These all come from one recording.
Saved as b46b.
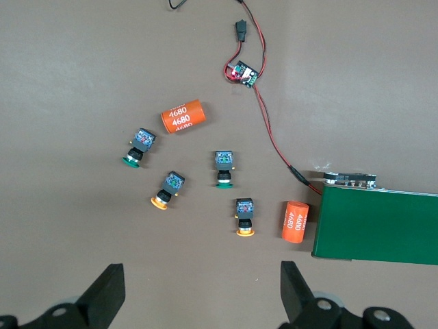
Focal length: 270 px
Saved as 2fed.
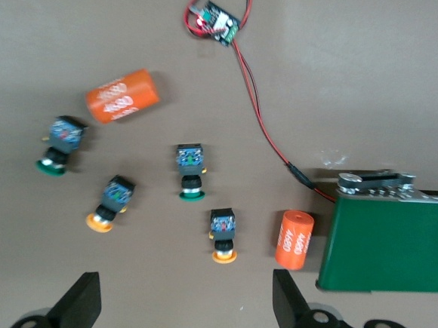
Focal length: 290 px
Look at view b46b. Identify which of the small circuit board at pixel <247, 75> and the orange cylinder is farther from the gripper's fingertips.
small circuit board
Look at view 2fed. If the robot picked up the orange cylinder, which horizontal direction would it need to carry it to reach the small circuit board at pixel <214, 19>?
right
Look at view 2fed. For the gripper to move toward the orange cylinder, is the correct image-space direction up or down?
up
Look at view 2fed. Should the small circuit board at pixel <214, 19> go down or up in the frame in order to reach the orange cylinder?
down
